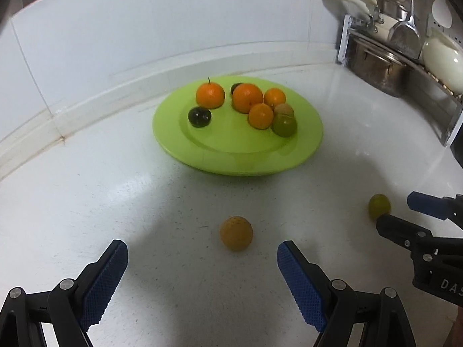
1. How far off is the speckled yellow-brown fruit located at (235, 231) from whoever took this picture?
147 mm
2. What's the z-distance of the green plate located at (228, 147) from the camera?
222 mm
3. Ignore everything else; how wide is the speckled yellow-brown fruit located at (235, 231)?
26 mm
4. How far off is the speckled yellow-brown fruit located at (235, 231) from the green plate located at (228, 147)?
107 mm
